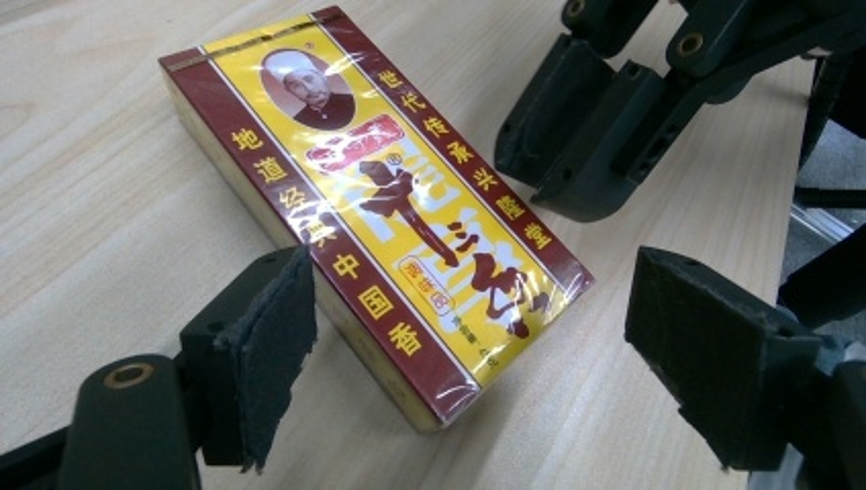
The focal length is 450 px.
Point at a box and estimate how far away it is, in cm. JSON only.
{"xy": [450, 276], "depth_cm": 11.1}
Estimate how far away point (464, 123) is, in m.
0.17
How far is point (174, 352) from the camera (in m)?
0.11
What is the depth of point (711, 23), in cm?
9.2
